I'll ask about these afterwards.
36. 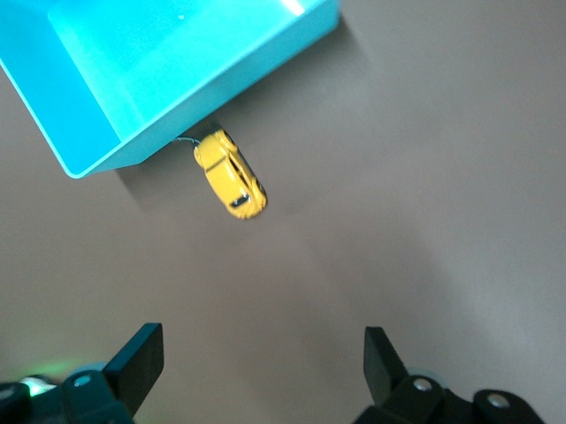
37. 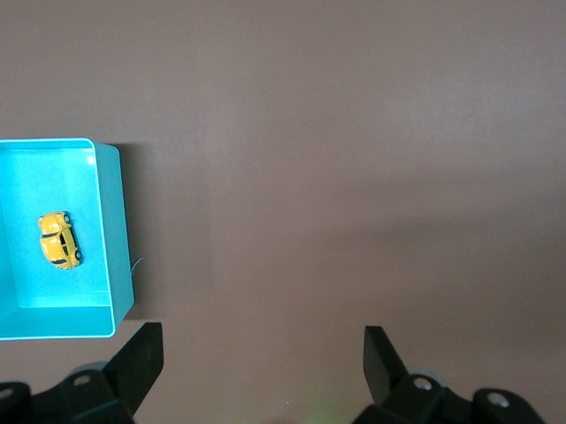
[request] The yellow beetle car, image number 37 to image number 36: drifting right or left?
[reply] right
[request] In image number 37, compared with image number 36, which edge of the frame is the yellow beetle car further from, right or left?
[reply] right
